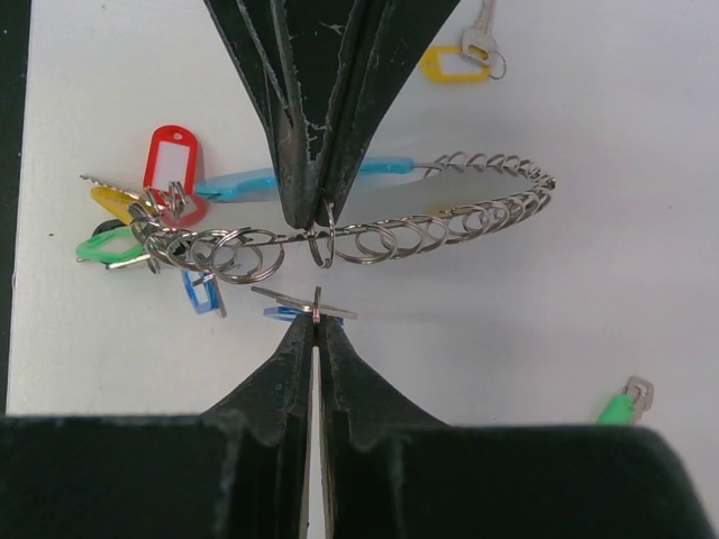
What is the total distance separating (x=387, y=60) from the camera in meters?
0.098

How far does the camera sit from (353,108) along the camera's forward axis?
10.8 cm

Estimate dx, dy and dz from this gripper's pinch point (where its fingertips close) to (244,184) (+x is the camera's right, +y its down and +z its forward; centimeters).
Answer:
(-4.4, -6.0, 9.0)

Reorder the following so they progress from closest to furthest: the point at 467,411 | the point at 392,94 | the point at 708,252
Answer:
1. the point at 392,94
2. the point at 467,411
3. the point at 708,252

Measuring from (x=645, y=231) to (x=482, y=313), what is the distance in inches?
5.76

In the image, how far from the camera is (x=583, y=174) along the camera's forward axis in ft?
1.095

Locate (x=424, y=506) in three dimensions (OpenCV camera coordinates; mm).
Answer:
(4, 15, 30)

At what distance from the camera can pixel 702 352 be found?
0.366 metres

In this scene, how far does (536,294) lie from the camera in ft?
1.031

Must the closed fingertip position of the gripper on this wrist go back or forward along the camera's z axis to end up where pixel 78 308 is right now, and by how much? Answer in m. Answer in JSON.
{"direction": "forward", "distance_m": 0.067}

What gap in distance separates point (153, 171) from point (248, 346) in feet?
0.327

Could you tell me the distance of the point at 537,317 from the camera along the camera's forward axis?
12.35 inches

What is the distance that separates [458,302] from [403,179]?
0.262 ft

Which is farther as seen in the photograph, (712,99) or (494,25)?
(712,99)

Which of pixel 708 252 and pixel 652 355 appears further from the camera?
pixel 708 252

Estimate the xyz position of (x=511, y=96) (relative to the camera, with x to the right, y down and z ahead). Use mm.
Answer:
(96, -111, 315)

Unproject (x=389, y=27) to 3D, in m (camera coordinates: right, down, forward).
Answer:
(0.005, -0.046, 0.093)

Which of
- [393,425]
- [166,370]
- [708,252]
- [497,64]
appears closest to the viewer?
[393,425]

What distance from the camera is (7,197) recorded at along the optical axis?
216 mm

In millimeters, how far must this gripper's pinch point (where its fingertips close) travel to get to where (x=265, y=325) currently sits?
107

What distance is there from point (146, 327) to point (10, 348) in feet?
0.194

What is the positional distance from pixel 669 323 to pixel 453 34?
249 millimetres

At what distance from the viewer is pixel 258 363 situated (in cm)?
24.6

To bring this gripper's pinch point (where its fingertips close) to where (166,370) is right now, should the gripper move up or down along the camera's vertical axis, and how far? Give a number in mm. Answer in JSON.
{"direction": "down", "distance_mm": 32}

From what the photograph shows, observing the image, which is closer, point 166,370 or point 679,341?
point 166,370

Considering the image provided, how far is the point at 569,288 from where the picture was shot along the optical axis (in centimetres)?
32.4
